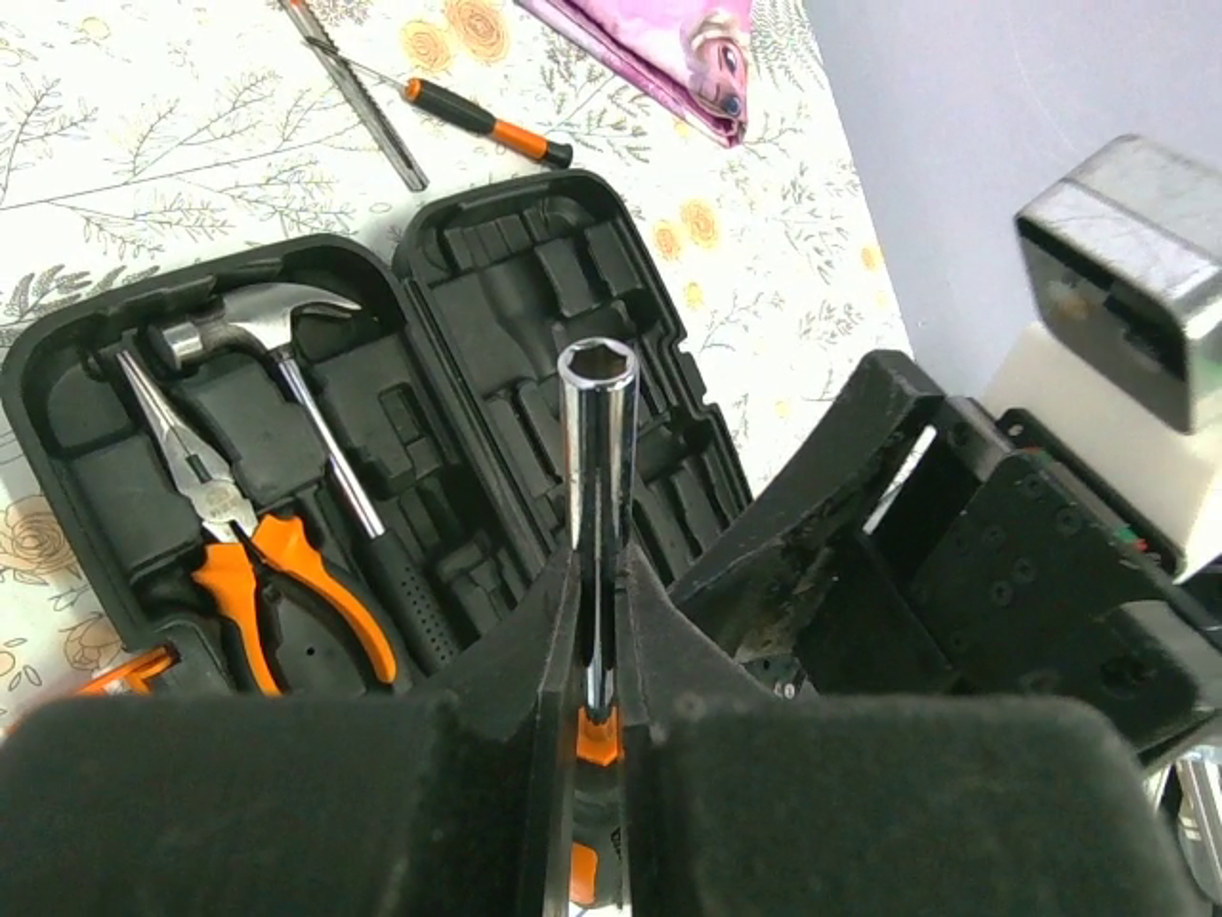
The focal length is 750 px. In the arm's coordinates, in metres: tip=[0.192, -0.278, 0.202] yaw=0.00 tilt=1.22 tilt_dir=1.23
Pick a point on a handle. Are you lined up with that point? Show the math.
Handle: at (388, 568)
Going straight down, the gripper lands at: (294, 590)
Gap right in the image ~ 0.035 m
Gap up in the image ~ 0.010 m
Image right, in the arm's axes = (cos(yaw), sin(yaw)) = (cos(0.00), sin(0.00)) = (1.000, 0.000)
Image up, in the arm's axes = (-sin(yaw), cos(yaw)) = (0.000, 1.000)
Move = gap right * image right + gap up * image up = 0.035 * (1.000, 0.000) + 0.010 * (0.000, 1.000) = (0.035, 0.010) m
Goal = tip + move = (0.192, -0.278) + (0.035, 0.010) = (0.227, -0.268) m
Distance to move = sqrt(0.035**2 + 0.010**2) = 0.036 m
Lined up (within 0.02 m)? 0.036 >= 0.02, so no
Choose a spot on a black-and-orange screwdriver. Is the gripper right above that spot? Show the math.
Black-and-orange screwdriver: at (434, 100)
Going straight down, the gripper lands at: (294, 590)
Gap right in the image ~ 0.047 m
Gap up in the image ~ 0.237 m
Image right, in the arm's axes = (cos(yaw), sin(yaw)) = (cos(0.00), sin(0.00)) = (1.000, 0.000)
Image up, in the arm's axes = (-sin(yaw), cos(yaw)) = (0.000, 1.000)
Move = gap right * image right + gap up * image up = 0.047 * (1.000, 0.000) + 0.237 * (0.000, 1.000) = (0.047, 0.237) m
Goal = tip + move = (0.192, -0.278) + (0.047, 0.237) = (0.239, -0.041) m
Distance to move = sqrt(0.047**2 + 0.237**2) = 0.242 m
Lined up (within 0.02 m)? 0.242 >= 0.02, so no
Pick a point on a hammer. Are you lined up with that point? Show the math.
Hammer: at (252, 316)
Going straight down, the gripper lands at: (294, 590)
Gap right in the image ~ -0.026 m
Gap up in the image ~ 0.099 m
Image right, in the arm's axes = (cos(yaw), sin(yaw)) = (cos(0.00), sin(0.00)) = (1.000, 0.000)
Image up, in the arm's axes = (-sin(yaw), cos(yaw)) = (0.000, 1.000)
Move = gap right * image right + gap up * image up = -0.026 * (1.000, 0.000) + 0.099 * (0.000, 1.000) = (-0.026, 0.099) m
Goal = tip + move = (0.192, -0.278) + (-0.026, 0.099) = (0.166, -0.179) m
Distance to move = sqrt((-0.026)**2 + 0.099**2) = 0.102 m
Lined up (within 0.02 m)? 0.102 >= 0.02, so no
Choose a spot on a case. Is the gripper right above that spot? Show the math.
Case: at (434, 383)
Going straight down, the gripper lands at: (294, 590)
Gap right in the image ~ 0.045 m
Gap up in the image ~ 0.087 m
Image right, in the arm's axes = (cos(yaw), sin(yaw)) = (cos(0.00), sin(0.00)) = (1.000, 0.000)
Image up, in the arm's axes = (-sin(yaw), cos(yaw)) = (0.000, 1.000)
Move = gap right * image right + gap up * image up = 0.045 * (1.000, 0.000) + 0.087 * (0.000, 1.000) = (0.045, 0.087) m
Goal = tip + move = (0.192, -0.278) + (0.045, 0.087) = (0.237, -0.191) m
Distance to move = sqrt(0.045**2 + 0.087**2) = 0.098 m
Lined up (within 0.02 m)? 0.098 >= 0.02, so no
